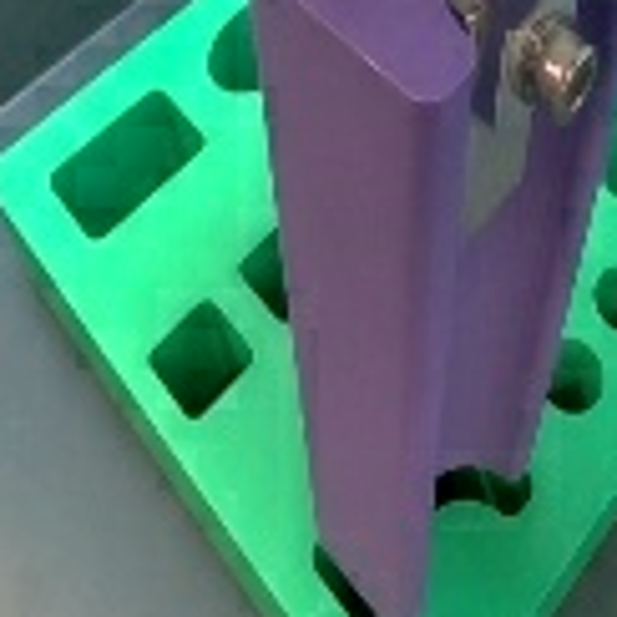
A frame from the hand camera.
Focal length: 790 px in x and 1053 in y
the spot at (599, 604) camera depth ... 11 in.
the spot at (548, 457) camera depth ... 9 in.
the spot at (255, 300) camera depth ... 11 in.
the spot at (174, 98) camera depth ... 13 in.
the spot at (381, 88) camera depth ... 4 in.
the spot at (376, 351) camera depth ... 6 in.
